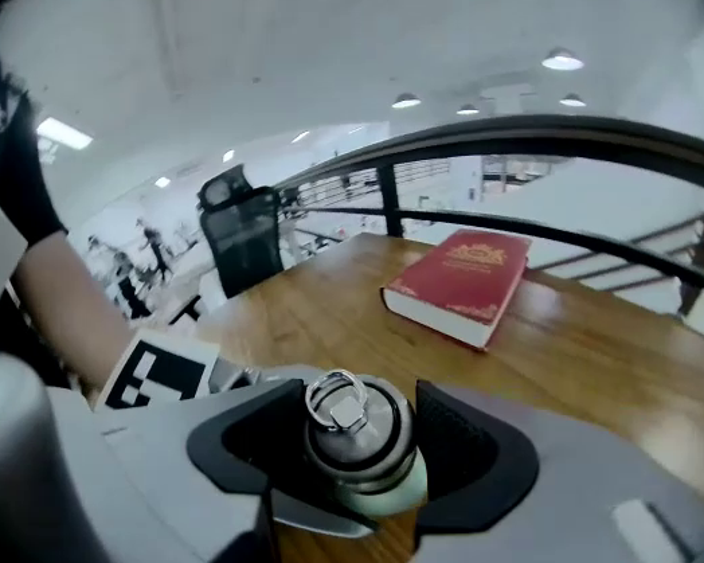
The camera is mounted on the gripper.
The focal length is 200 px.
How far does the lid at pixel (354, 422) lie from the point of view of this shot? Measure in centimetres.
7.1 centimeters
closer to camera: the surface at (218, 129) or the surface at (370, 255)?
the surface at (370, 255)
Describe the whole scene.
A gripper with black jaws holds a bottle-like item with a metallic top and a ring over a wooden table. A thick red book with gold decoration lies on the table, and a black office chair stands beside it. Behind a dark railing is a bright white indoor space with ceiling lights.
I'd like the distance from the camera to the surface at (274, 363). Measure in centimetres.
29.6 centimeters
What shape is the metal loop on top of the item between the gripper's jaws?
It is a round ring.
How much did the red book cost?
Can't tell from the photo.
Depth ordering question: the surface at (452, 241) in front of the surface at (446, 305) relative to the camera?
no
